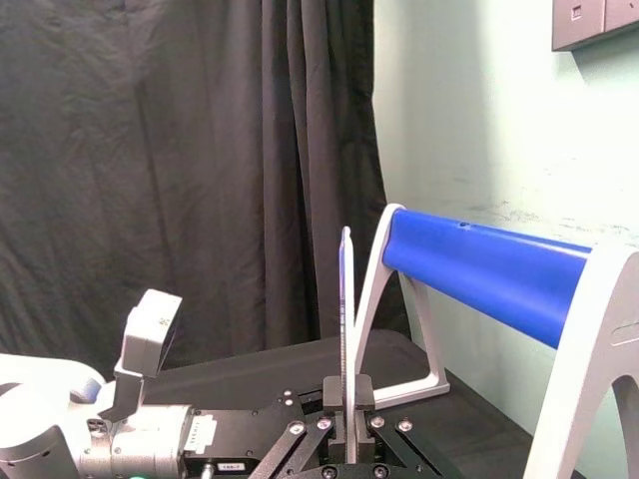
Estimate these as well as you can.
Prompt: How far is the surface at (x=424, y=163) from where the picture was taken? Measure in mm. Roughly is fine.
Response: 1071 millimetres

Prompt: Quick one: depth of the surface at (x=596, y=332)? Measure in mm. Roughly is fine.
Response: 223 millimetres

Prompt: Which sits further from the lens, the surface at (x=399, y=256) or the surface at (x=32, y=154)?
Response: The surface at (x=32, y=154)

